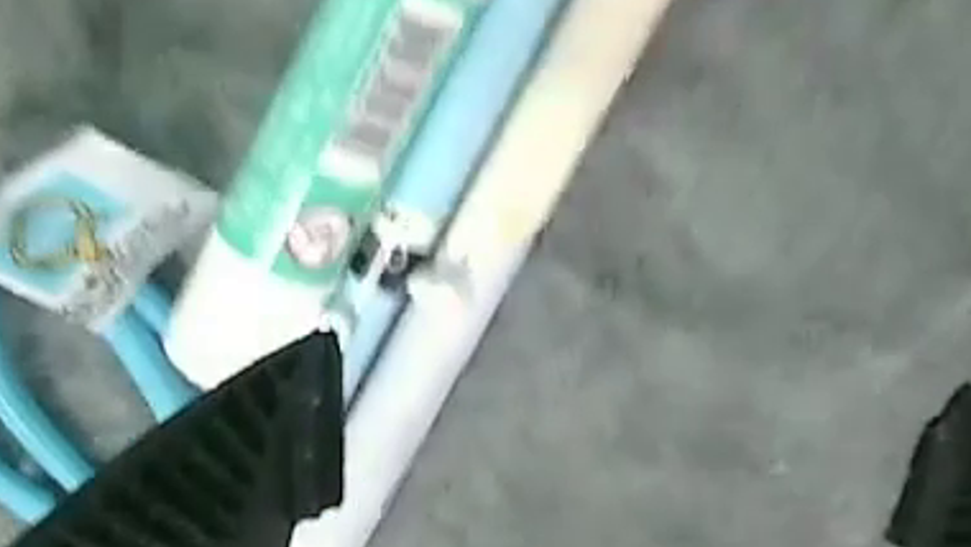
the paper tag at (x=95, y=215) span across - 3 centimetres
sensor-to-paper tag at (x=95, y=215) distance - 17 centimetres
